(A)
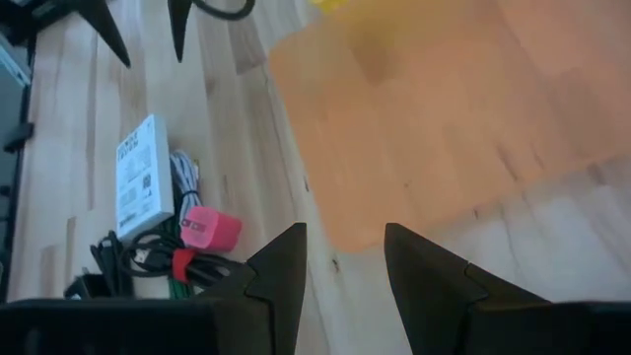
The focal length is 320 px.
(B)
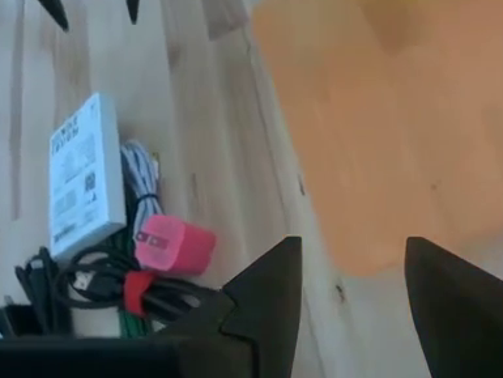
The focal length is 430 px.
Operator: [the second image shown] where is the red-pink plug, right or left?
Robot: left
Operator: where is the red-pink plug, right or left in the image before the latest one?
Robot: left
